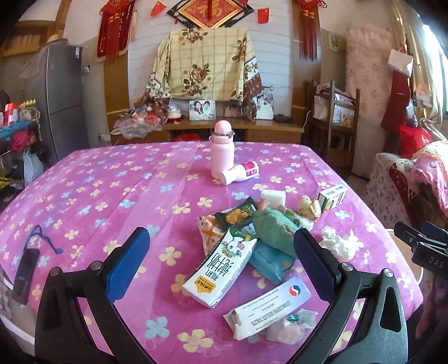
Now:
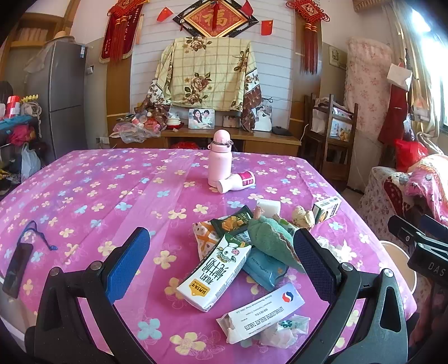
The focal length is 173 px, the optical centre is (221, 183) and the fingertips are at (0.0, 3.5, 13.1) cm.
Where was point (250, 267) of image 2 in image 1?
[256, 261]
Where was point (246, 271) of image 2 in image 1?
[252, 265]
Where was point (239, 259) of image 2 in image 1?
[245, 253]
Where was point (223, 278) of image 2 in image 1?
[228, 273]
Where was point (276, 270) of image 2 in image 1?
[282, 263]
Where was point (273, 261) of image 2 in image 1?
[279, 254]
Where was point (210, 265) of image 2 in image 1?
[216, 260]
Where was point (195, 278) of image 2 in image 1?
[200, 274]
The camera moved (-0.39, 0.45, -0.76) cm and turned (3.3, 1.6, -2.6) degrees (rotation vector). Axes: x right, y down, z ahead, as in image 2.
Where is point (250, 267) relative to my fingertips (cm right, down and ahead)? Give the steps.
Match in image 1: (256, 261)
Lens distortion: small
With the camera's turn undone = (256, 261) rotated by (-3.3, -1.6, 2.6) degrees = (248, 274)
Disparity in y = 274 - 267 = 7 px, too small to triangulate
Depth by eye ≈ 25.2 cm
Right of the camera ≈ 4.6 cm
Down from the camera ≈ 13.6 cm
Offset = (right, down, depth) - fingertips = (4.6, 13.6, 25.2) - (0.0, 3.5, 13.1) = (4.6, 10.1, 12.1) cm
Between the fingers? no
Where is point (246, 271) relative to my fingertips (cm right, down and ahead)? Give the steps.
Match in image 1: (252, 265)
Lens distortion: too large to triangulate
Depth by eye ≈ 25.5 cm
Right of the camera ≈ 4.0 cm
Down from the camera ≈ 14.5 cm
Offset = (right, down, depth) - fingertips = (4.0, 14.5, 25.5) - (0.0, 3.5, 13.1) = (4.0, 11.0, 12.4) cm
Between the fingers? no
